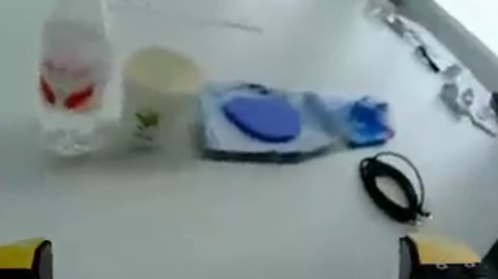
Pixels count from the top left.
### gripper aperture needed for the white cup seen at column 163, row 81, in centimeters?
around 6.5 centimeters

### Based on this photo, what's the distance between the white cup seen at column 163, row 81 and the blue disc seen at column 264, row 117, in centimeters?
around 17.3 centimeters

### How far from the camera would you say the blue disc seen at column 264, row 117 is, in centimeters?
around 41.5 centimeters

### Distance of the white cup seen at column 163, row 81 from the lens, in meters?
around 0.285 meters

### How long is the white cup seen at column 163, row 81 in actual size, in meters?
around 0.100 meters

